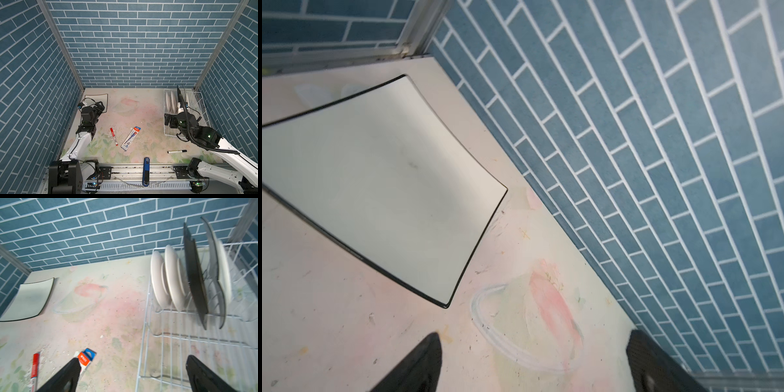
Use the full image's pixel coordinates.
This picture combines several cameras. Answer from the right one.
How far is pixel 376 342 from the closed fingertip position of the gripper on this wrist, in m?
0.19

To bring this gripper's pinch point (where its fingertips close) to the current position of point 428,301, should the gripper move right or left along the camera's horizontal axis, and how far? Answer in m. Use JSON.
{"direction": "left", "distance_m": 0.110}

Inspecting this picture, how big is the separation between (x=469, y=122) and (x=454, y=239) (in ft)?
0.74

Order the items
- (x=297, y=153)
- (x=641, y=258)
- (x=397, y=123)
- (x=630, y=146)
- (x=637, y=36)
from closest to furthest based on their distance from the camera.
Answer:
(x=297, y=153), (x=397, y=123), (x=637, y=36), (x=630, y=146), (x=641, y=258)

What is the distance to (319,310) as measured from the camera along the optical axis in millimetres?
187

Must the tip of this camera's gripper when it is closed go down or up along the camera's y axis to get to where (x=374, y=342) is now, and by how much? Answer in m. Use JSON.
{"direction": "down", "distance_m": 0.068}

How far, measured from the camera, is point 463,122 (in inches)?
16.66

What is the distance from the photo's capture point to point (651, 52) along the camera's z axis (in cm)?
34.7

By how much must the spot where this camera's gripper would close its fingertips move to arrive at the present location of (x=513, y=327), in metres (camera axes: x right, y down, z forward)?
(-0.017, 0.125, 0.226)

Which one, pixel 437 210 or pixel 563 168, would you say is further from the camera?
pixel 563 168

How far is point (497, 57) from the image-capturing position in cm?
42.7

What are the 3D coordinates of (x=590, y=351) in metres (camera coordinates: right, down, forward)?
(0.141, 0.299, 0.423)

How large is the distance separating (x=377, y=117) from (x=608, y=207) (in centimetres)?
44.8

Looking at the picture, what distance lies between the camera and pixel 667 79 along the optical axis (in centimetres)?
35.5

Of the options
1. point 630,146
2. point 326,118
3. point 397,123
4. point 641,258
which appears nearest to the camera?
point 326,118

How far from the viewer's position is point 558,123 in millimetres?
448

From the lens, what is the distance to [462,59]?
45.1 cm

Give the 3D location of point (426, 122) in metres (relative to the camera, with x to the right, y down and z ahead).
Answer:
(-0.146, -0.103, 0.353)

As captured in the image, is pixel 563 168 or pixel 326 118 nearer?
pixel 326 118

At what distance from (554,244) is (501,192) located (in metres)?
0.17

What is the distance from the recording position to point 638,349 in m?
0.08

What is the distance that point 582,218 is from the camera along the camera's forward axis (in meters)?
0.54

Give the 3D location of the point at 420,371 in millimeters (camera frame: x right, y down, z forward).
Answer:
(-34, 54, 70)

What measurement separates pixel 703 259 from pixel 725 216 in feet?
0.38

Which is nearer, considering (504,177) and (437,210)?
(437,210)

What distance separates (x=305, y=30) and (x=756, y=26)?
581 millimetres

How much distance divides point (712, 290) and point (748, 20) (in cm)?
52.1
